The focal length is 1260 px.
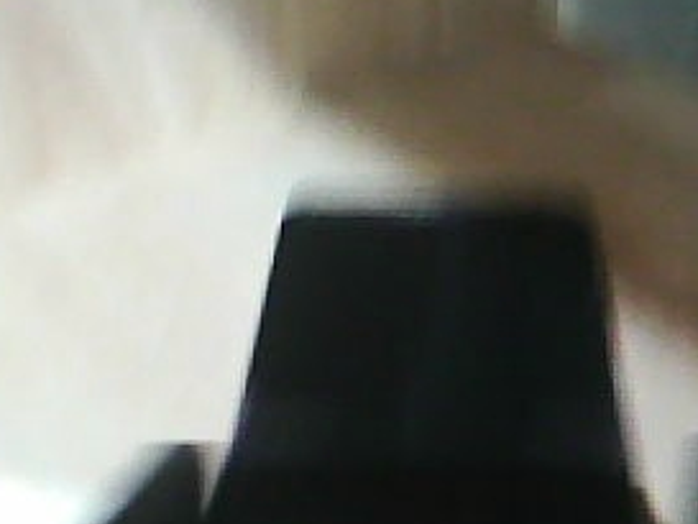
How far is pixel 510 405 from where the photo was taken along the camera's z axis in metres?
0.130

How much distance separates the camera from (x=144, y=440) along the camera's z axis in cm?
25.2

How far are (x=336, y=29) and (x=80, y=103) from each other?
3.19 inches

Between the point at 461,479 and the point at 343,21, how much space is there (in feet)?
0.889

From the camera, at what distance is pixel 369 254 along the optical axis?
5.61 inches

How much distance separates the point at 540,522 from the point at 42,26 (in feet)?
0.764

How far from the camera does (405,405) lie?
118 mm

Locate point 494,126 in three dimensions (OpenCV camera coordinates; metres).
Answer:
(0.043, -0.040, 0.370)

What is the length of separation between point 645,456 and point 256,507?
0.165m

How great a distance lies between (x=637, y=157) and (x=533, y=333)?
18.1 centimetres

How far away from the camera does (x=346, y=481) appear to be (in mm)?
105

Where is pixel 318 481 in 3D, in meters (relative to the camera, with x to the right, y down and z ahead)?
(-0.002, 0.018, 0.103)

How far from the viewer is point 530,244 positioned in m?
0.162

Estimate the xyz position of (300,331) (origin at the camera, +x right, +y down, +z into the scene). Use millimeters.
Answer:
(-4, 6, 117)

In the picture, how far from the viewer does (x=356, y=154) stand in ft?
1.179

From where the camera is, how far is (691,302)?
0.291 m

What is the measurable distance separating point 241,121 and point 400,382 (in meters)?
0.253

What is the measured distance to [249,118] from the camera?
0.365m

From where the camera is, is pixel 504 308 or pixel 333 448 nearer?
pixel 333 448
